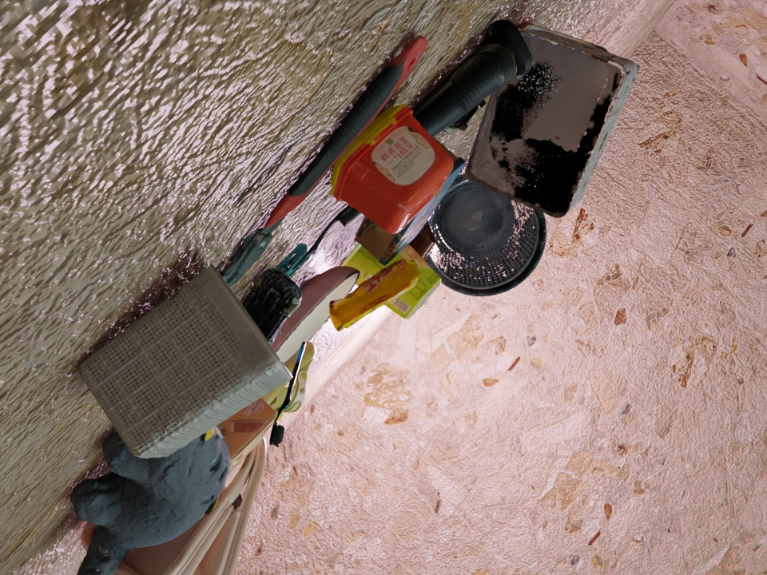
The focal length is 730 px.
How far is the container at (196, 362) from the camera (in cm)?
52.1
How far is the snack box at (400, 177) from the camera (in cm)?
65.0
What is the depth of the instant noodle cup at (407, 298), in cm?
106.6
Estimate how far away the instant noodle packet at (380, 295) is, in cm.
93.5
